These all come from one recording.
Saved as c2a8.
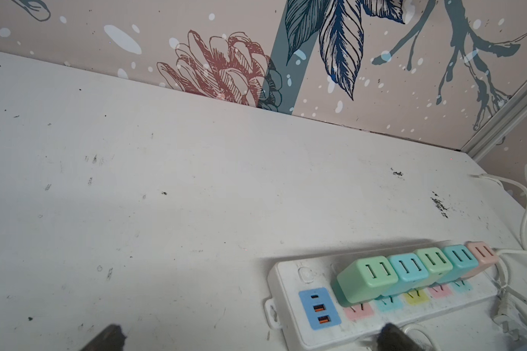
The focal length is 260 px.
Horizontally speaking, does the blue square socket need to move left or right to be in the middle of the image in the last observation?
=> left
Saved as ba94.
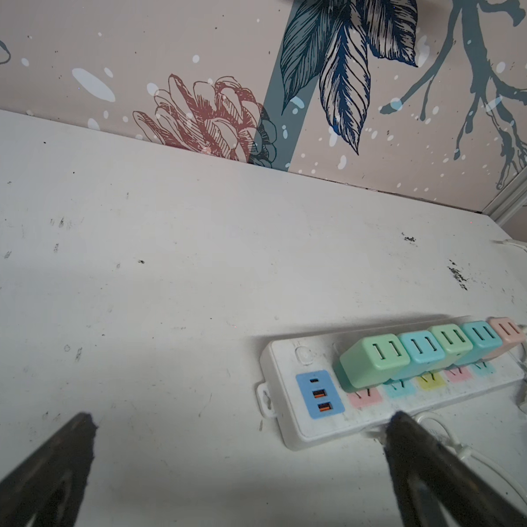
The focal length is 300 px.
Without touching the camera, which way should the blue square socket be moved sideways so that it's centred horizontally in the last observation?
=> left
